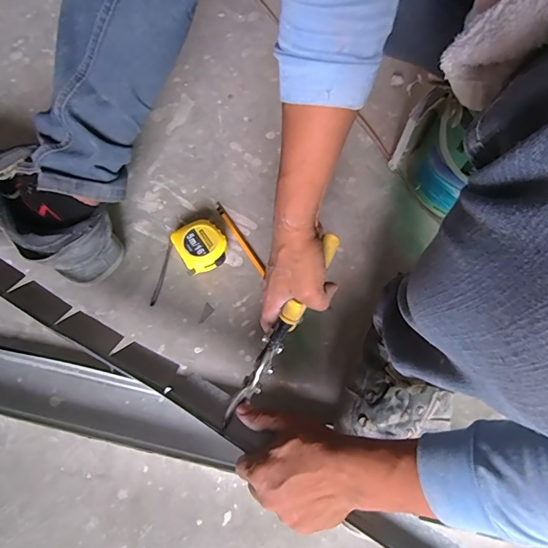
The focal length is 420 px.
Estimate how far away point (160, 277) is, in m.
0.586
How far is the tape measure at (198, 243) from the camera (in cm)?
59.5
